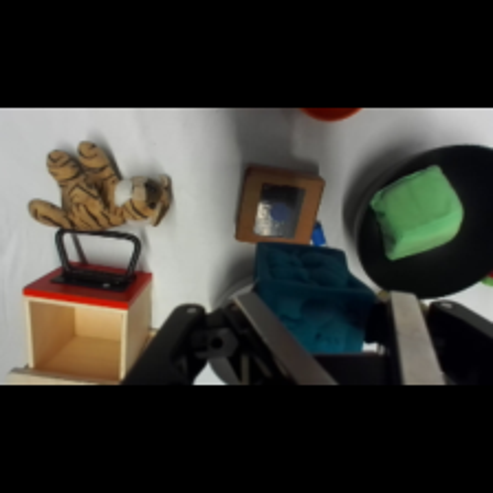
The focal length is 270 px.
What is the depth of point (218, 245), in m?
0.36
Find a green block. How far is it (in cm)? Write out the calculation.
Location: (417, 212)
Edge pixels: (406, 177), (430, 250)
Size in pixels = sqrt((430 - 406)**2 + (250 - 177)**2) = 77 px
True size ~ 9.4 cm
Distance = focal length * true size / size in pixels = 270 * 9.4 / 77 = 33.0 cm
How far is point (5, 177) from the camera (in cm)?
32.9
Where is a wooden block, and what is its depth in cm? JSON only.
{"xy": [278, 205], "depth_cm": 30.2}
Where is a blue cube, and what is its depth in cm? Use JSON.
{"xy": [309, 291], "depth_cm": 12.0}
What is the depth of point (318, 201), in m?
0.30
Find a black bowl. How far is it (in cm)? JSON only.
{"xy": [368, 236], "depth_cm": 34.1}
